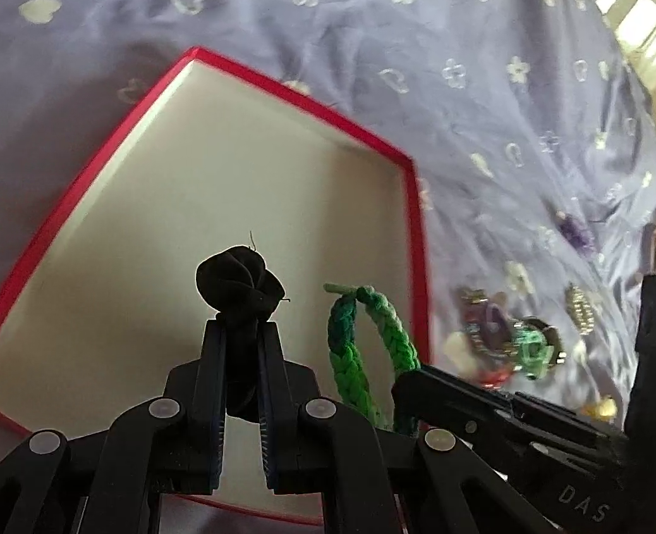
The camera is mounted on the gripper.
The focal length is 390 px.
the shallow red tray at (55, 223) camera depth: 14.1 cm
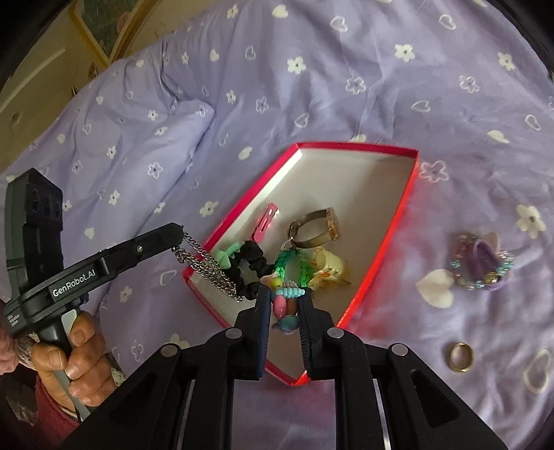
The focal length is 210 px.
the red box at (394, 221) camera depth: 17.5 cm
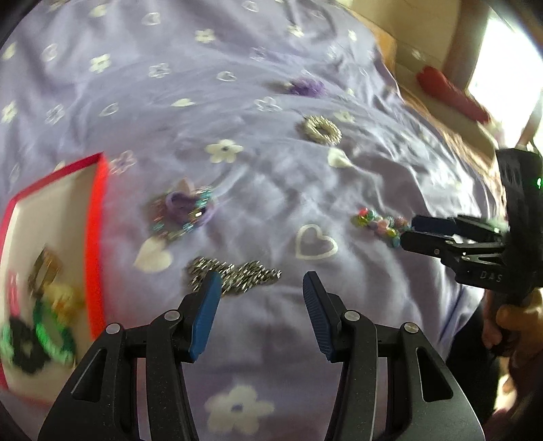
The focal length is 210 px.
point (117, 169) camera depth: 21.9 cm
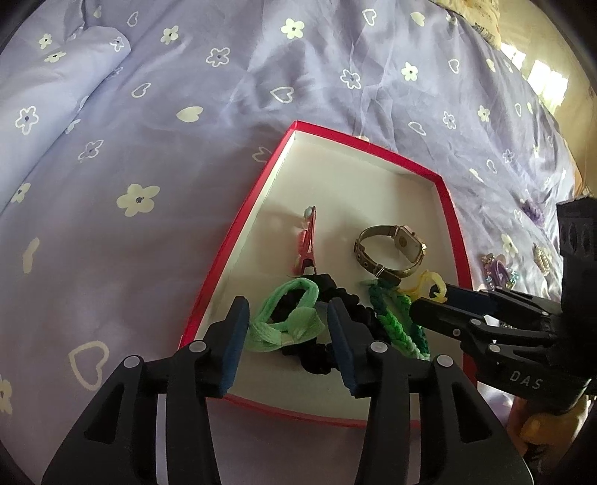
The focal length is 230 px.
point (213, 375) camera depth: 6.8 cm
